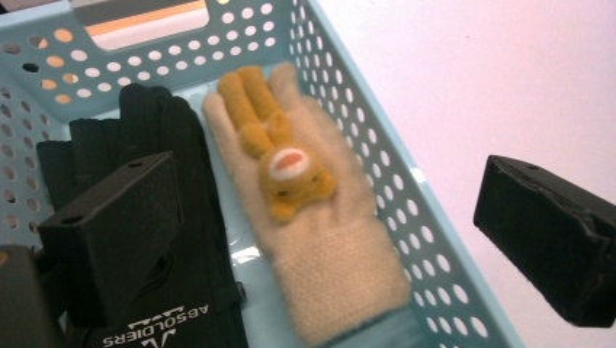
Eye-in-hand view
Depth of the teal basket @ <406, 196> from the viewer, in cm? 16.3cm.
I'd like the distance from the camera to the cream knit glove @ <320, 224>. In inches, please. 7.0in or so.
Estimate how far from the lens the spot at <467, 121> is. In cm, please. That's 26.9cm.
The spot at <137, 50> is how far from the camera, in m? Estimated at 0.223m.
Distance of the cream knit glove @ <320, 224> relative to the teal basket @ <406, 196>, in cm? About 4.9cm, straight-line.
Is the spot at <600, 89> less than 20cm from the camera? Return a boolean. False
